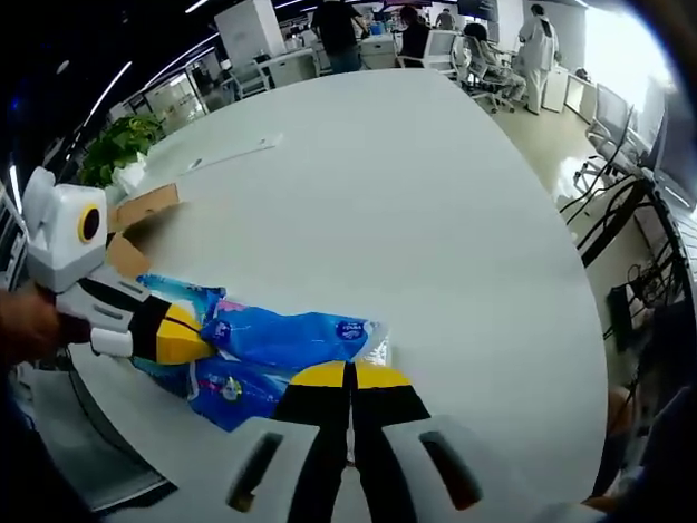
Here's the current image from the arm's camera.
Is point (x=486, y=180) located more distant from the camera compared to point (x=390, y=122)?
[A] Yes
[B] No
[B]
Verify: point (x=212, y=228) has smaller depth from the camera than point (x=485, y=428).
[A] Yes
[B] No
[B]
Hey, which is nearer the camera, point (x=302, y=129) or point (x=399, y=77)?
[A] point (x=302, y=129)
[B] point (x=399, y=77)
[A]
